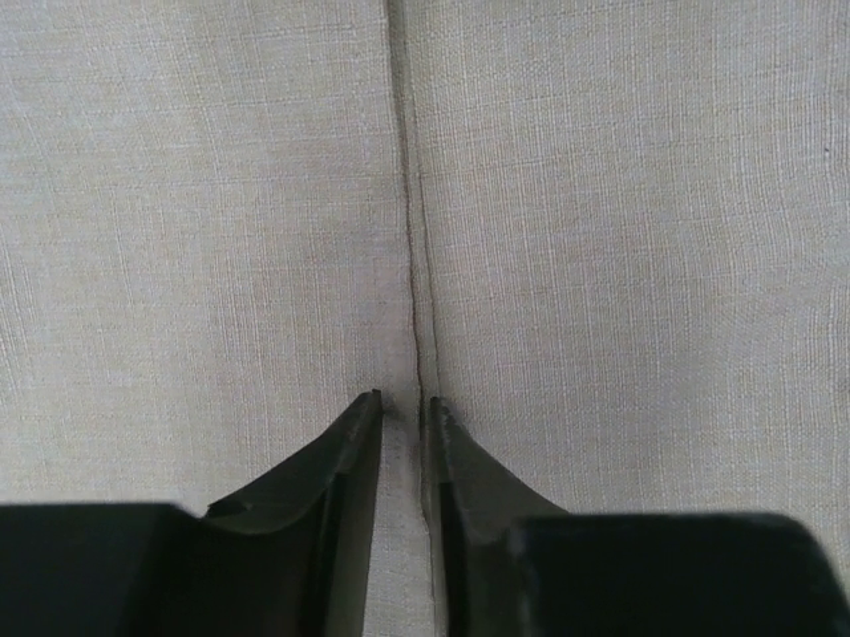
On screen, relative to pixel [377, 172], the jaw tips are lower.
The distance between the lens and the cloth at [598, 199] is 5.4 inches.
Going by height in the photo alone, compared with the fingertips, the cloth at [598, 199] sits higher.
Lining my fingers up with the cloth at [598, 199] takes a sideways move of 2.1 inches to the right.
